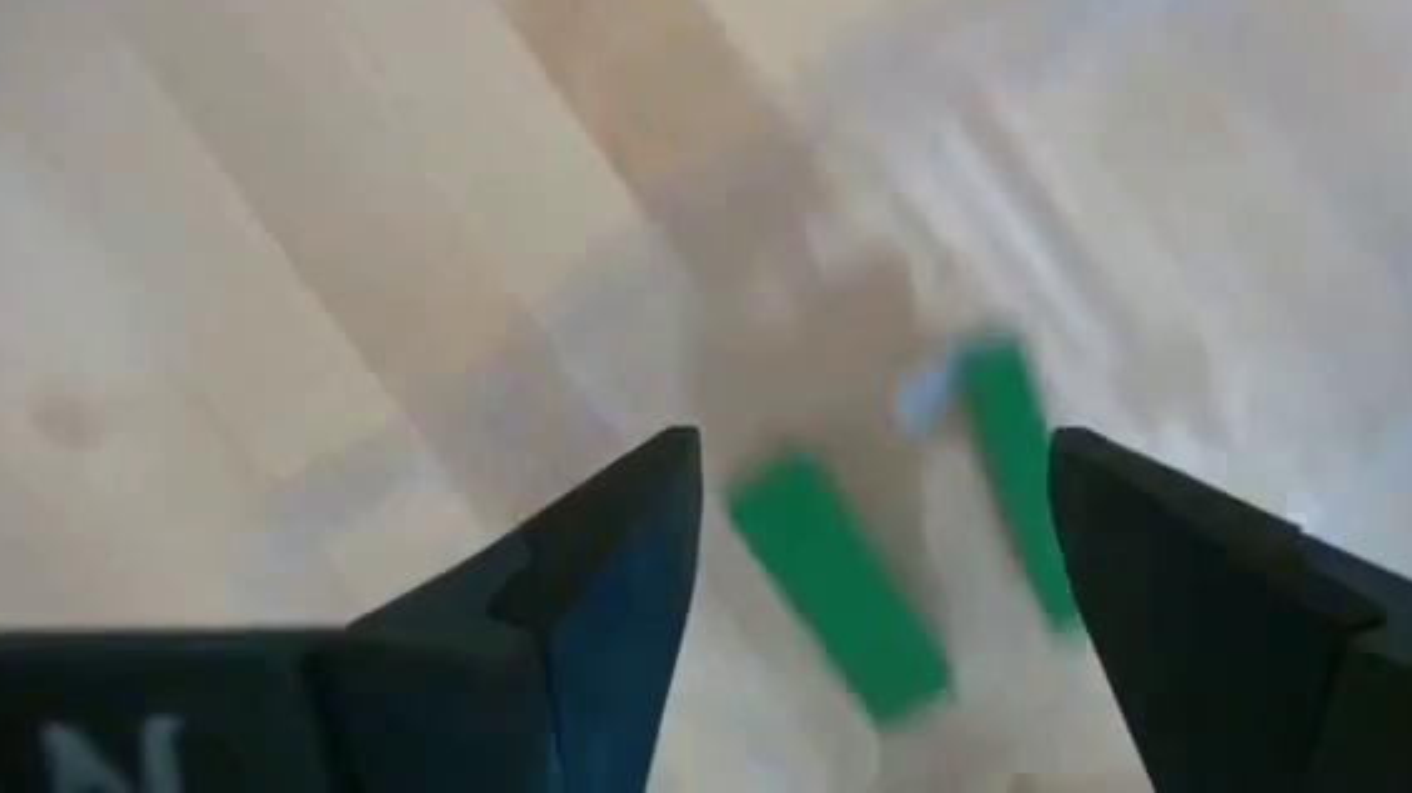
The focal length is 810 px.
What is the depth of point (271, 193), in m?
0.228
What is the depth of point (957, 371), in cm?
21.2
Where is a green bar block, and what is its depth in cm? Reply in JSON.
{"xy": [794, 521], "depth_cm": 21.4}
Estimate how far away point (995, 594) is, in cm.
21.0
